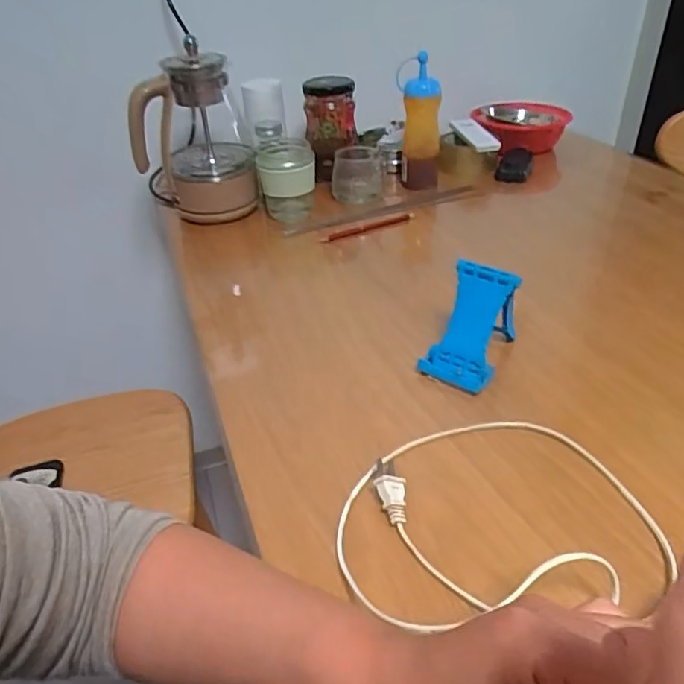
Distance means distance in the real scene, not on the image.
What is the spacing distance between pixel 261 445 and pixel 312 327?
21.9 cm

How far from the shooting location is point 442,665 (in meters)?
0.231

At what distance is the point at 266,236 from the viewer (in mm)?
827

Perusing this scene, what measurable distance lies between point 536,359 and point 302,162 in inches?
17.02

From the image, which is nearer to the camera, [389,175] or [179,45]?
[179,45]

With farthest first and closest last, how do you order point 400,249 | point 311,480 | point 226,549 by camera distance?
point 400,249, point 311,480, point 226,549

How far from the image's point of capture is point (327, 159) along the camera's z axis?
961 millimetres

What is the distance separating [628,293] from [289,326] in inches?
15.81

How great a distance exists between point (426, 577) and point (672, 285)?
0.501 m

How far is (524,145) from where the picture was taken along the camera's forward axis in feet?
3.387

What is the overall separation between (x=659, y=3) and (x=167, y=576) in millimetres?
1403

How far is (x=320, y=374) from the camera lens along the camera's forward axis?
60.2 centimetres

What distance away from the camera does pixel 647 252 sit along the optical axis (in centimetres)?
71.2

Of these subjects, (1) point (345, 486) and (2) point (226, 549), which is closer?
(2) point (226, 549)

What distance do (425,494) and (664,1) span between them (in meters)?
1.233

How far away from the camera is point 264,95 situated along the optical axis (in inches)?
34.40

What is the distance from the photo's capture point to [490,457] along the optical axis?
46.8 centimetres

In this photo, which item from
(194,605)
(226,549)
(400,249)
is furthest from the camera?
(400,249)

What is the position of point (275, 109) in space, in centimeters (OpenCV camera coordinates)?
(-10.2, -35.6, 87.2)

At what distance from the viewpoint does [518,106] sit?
3.575ft

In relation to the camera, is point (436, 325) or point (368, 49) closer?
point (436, 325)

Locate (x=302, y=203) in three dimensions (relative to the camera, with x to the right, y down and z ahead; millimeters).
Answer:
(-61, -211, 865)

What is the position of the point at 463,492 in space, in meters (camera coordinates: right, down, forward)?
(0.095, 0.118, 0.446)
